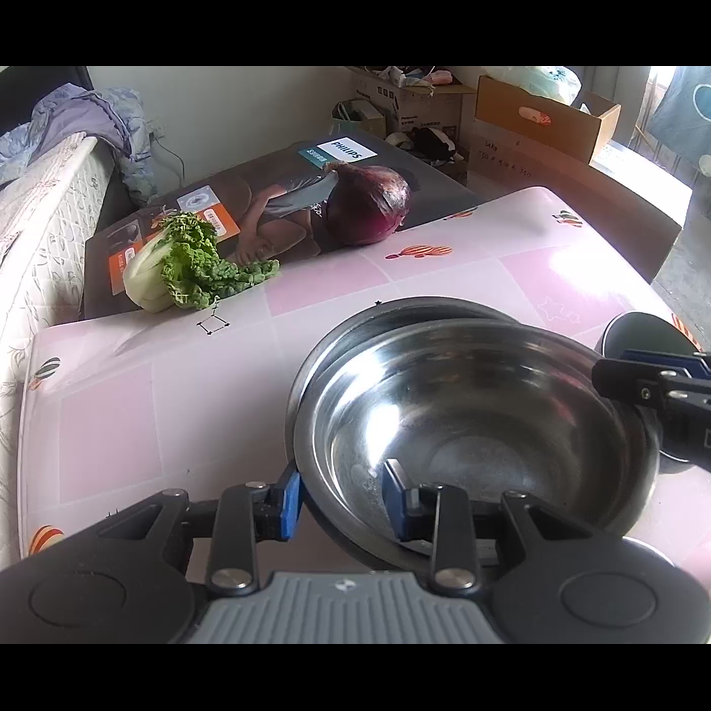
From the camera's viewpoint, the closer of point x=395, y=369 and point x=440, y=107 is point x=395, y=369.
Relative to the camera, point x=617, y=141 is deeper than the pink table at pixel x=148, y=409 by 632 mm.
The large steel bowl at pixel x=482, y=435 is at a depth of 175 mm.
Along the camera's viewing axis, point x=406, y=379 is 179 mm out.
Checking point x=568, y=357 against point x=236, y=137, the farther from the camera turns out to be point x=236, y=137.
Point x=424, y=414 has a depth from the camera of 177 mm.
